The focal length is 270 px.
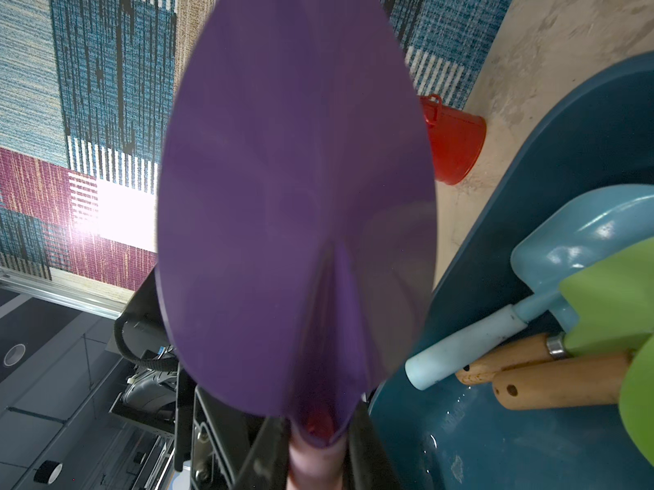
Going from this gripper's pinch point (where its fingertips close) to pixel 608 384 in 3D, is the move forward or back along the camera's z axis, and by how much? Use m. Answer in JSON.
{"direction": "forward", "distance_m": 0.051}

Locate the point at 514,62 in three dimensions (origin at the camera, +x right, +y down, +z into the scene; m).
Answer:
(0.225, -0.206, 0.339)

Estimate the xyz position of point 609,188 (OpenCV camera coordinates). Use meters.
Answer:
(0.160, -0.030, 0.162)

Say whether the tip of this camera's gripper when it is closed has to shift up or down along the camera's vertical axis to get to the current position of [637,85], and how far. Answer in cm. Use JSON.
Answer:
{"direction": "up", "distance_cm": 11.6}

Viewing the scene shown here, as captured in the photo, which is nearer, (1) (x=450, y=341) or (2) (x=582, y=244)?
(2) (x=582, y=244)

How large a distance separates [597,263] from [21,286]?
1108 mm

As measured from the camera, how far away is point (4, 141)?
1.826ft

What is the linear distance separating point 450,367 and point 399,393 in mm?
74

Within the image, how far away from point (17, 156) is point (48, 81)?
0.189 metres

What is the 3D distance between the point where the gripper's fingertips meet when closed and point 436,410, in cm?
25.4

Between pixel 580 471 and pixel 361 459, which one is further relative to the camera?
pixel 580 471

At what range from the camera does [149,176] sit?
1.915 ft

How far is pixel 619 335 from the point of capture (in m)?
0.154

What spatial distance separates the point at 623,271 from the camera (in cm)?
15.3

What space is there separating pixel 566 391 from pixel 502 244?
3.58 inches

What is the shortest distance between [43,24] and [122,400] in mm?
625

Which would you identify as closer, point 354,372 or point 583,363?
point 354,372

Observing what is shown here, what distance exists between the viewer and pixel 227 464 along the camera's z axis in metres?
0.122

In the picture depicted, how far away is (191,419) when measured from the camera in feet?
0.554

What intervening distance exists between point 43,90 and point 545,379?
2.791 ft

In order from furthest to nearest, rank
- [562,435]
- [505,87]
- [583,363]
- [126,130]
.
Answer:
[126,130] → [505,87] → [562,435] → [583,363]

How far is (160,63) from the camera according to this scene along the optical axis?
0.493m

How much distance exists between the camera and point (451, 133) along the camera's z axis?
0.356 meters

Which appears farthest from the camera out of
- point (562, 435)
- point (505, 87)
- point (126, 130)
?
point (126, 130)

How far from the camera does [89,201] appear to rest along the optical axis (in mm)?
612

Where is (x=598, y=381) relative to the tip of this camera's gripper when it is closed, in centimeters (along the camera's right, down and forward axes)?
(14.6, 1.7, 5.5)

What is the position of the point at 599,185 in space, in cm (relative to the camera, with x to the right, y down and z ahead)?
(16.9, -3.4, 17.8)
